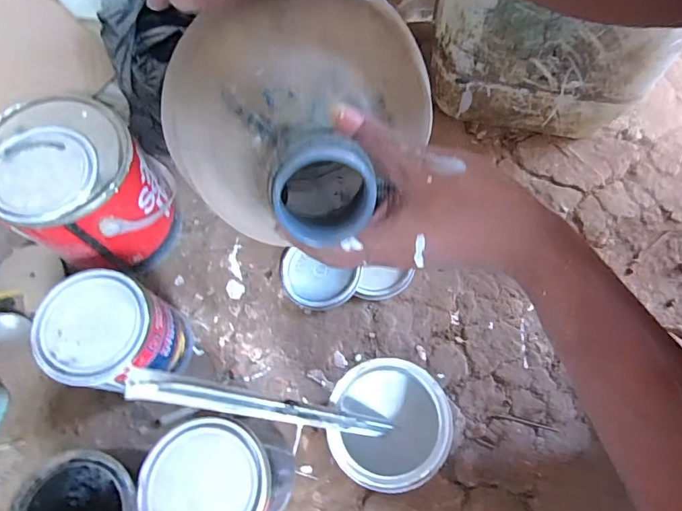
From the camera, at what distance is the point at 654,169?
62.2 centimetres

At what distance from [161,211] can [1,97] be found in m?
0.25

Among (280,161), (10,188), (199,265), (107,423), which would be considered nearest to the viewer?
(280,161)

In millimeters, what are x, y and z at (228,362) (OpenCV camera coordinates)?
(-134, 128, 548)

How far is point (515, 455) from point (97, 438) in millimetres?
473

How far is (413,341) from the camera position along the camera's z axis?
55.1 centimetres

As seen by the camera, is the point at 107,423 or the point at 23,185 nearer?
the point at 23,185

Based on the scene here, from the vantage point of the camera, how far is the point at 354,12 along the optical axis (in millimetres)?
318

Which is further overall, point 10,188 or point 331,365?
point 331,365

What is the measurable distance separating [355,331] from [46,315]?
0.32m

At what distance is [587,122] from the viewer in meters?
0.59

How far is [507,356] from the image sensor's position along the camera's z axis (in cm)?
52.7

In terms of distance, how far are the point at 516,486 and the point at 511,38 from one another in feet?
1.60

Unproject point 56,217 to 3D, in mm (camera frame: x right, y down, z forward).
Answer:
(-267, -35, 440)

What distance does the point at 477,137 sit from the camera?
658mm

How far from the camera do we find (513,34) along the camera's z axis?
1.593ft

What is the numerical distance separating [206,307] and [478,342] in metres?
0.34

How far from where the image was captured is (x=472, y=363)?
0.53 metres

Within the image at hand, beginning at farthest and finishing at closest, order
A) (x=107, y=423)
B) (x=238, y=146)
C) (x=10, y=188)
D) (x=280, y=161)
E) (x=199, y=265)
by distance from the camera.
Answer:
(x=199, y=265), (x=107, y=423), (x=10, y=188), (x=238, y=146), (x=280, y=161)

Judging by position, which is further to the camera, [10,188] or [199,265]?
[199,265]

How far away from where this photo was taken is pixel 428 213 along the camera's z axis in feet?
0.77

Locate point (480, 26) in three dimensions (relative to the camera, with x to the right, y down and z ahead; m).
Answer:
(0.151, -0.248, 0.491)

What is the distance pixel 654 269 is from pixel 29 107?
75.2cm
